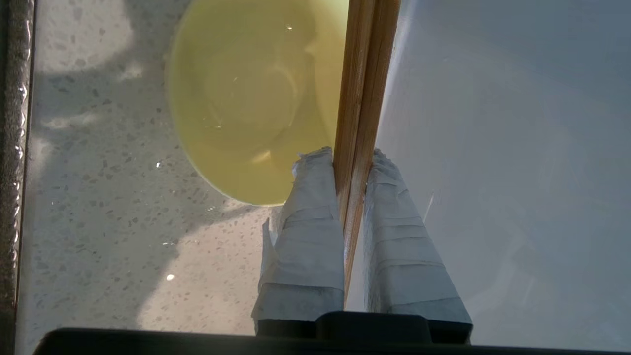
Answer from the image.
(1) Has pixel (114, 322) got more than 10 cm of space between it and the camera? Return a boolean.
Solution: True
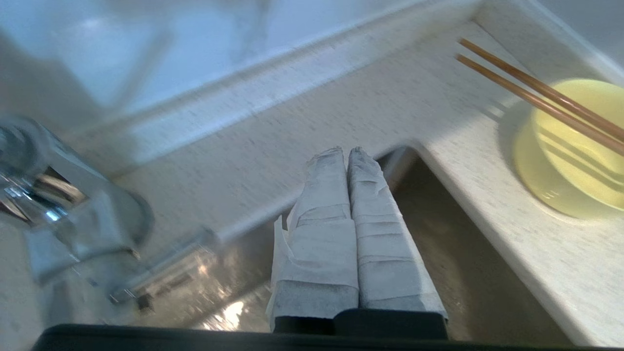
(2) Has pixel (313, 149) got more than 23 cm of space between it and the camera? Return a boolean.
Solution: True
